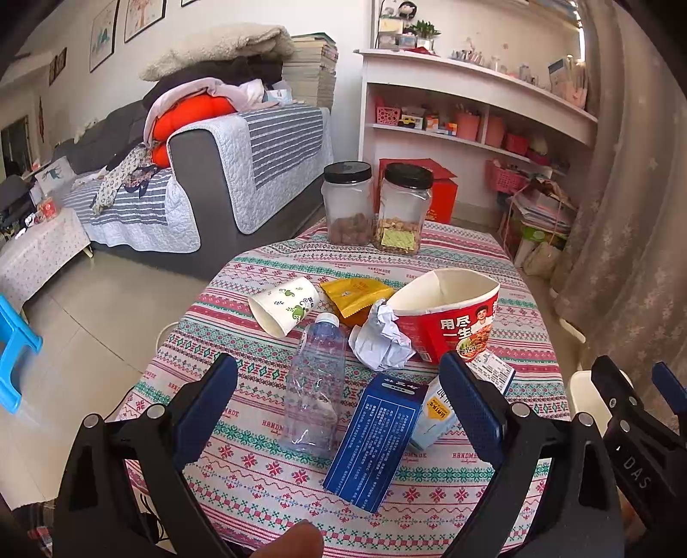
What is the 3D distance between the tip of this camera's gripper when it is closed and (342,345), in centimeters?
19.0

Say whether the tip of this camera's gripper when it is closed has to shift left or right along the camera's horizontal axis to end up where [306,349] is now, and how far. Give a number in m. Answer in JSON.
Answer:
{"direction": "left", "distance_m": 0.036}

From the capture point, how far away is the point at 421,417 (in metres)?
0.240

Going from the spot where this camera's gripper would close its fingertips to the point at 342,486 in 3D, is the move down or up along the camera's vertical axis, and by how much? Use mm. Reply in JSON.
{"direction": "down", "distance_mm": 141}

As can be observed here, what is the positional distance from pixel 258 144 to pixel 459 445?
75.0 centimetres

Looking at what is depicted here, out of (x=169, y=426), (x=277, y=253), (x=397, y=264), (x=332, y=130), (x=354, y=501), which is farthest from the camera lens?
(x=332, y=130)

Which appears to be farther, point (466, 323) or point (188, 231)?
point (188, 231)

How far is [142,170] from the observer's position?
66.5cm

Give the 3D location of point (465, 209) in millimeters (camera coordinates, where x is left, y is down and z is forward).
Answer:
(-677, -397, 1254)

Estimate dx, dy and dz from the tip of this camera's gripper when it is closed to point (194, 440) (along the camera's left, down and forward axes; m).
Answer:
(0.048, 0.017, -0.064)

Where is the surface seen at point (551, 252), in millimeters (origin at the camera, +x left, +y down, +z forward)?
(-859, -127, 803)

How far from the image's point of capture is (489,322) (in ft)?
0.851

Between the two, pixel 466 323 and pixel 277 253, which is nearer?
pixel 466 323

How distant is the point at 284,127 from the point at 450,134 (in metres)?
0.721

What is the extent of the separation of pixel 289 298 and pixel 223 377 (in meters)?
0.256

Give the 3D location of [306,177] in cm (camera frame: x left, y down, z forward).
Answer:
(12.2, -40.2, 94.0)

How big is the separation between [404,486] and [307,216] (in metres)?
1.034

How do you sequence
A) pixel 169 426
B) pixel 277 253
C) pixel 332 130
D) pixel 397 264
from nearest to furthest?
pixel 169 426 < pixel 397 264 < pixel 277 253 < pixel 332 130

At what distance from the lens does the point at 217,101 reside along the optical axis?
0.571 metres

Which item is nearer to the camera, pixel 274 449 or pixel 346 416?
pixel 274 449

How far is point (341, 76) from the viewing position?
3.160 ft

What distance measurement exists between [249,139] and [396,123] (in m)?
0.708

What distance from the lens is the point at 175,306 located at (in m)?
0.745

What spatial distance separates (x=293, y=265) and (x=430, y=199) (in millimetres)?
284

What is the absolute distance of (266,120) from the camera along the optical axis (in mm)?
604

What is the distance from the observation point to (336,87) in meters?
1.001

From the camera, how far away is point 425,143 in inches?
43.73
